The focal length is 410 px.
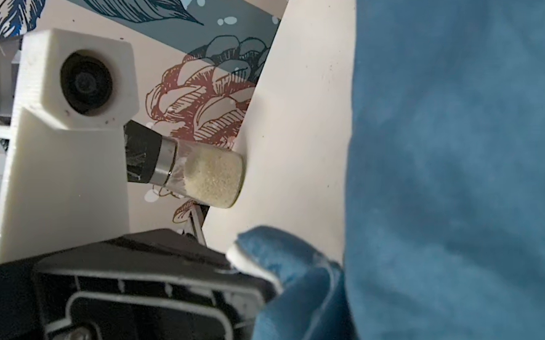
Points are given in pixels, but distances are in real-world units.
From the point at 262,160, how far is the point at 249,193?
0.120 feet

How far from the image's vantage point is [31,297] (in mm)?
124

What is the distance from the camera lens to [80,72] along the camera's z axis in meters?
0.14

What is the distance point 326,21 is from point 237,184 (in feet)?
0.61

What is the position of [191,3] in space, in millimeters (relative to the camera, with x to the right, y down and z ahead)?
(-98, -192, 518)

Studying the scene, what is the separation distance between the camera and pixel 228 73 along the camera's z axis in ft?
1.83

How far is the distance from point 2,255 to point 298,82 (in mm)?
302

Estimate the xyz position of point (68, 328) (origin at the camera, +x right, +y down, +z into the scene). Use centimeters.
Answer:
(-5.6, 4.1, 11.9)

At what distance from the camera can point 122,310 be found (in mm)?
126

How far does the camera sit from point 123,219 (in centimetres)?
16.4

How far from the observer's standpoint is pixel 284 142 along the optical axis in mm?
394

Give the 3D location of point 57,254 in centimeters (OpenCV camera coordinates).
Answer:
(-6.3, 2.3, 12.8)

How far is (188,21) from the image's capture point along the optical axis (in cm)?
52.4

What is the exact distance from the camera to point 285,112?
1.350ft

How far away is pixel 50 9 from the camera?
19.04 inches
